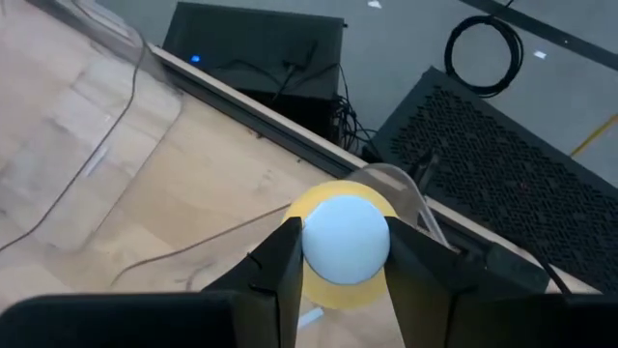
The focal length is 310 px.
Tell me whether point (526, 124) is closer to the camera than point (384, 133). Yes or no?
=> No.
What is the distance between the camera and point (131, 104) (mm)?
=> 382 mm.
Judge whether point (313, 163) lies more than 450 mm away from the camera. Yes or no?
=> No.
Could you check which is nearer to the camera, point (402, 159) or point (351, 297)?
=> Point (351, 297).
Range to point (52, 287) (mm)?
=> 340 mm.
